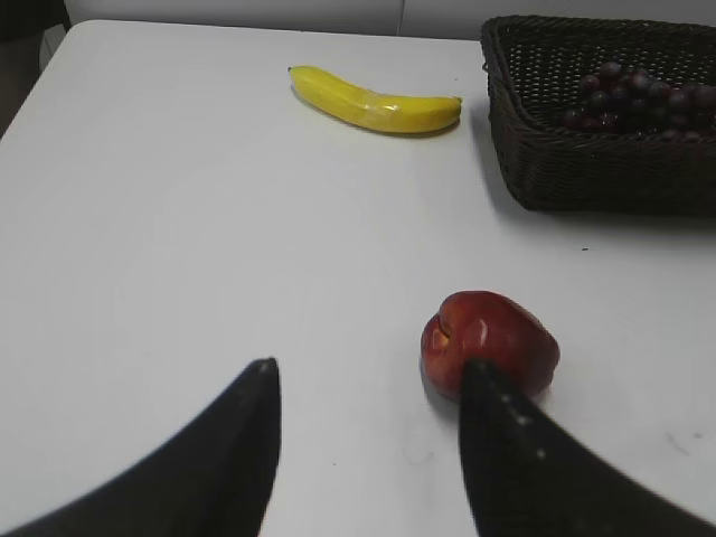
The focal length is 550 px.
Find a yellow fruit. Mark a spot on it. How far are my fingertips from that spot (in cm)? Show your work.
Where the fingertips would meet: pixel (371, 400), depth ≈ 12.0 cm
Yellow fruit: pixel (361, 106), depth ≈ 54.1 cm
Forward = object depth - fingertip depth = 54.1 - 12.0 = 42.1 cm
Right of the fingertips ≈ -0.2 cm
Down from the fingertips ≈ -17.5 cm
Total distance = √(forward² + right² + down²) = √(42.1² + (-0.2)² + (-17.5)²) = 45.6 cm
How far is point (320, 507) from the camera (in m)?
0.327
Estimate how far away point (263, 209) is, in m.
0.478
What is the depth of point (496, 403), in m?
0.096
